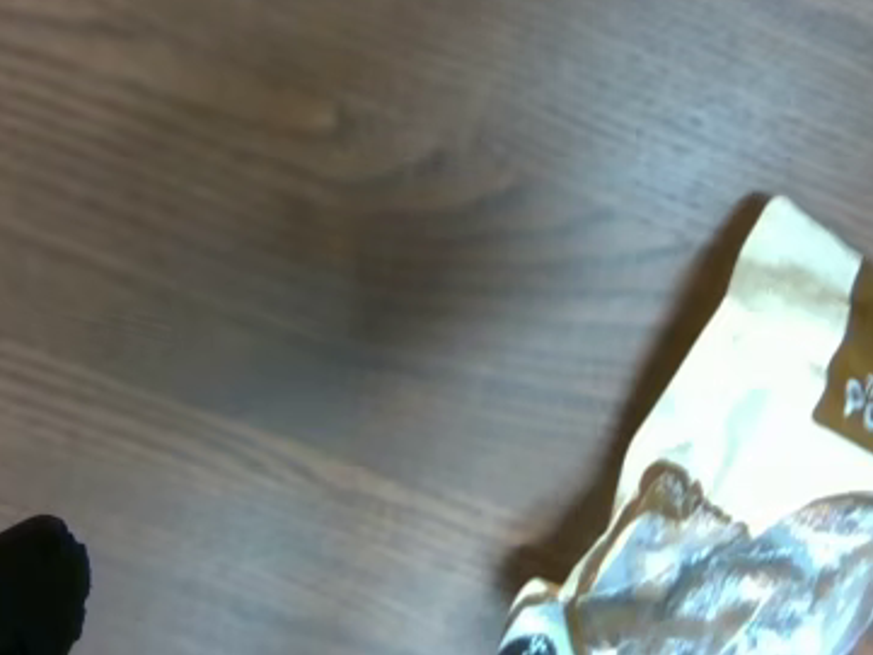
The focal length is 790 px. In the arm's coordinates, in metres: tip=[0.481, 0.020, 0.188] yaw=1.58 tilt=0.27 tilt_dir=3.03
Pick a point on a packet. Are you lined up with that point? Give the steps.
Packet: at (845, 426)
Where the gripper would land: (464, 277)
Error right in the image ≈ 0.129 m
Error up in the image ≈ -0.043 m
Image right, in the arm's axes = (cos(yaw), sin(yaw)) = (cos(1.58), sin(1.58)) = (-0.009, 1.000)
Image up, in the arm's axes = (-sin(yaw), cos(yaw)) = (-1.000, -0.009)
Move = error right · image right + error up · image up = 0.129 · (-0.009, 1.000) + (-0.043) · (-1.000, -0.009) = (0.042, 0.129) m
New position = tip + move = (0.481, 0.020) + (0.042, 0.129) = (0.523, 0.149) m
Distance to move = √(0.042² + 0.129²) = 0.136 m
Lined up (within 0.02 m)? 0.136 ≥ 0.02, so no
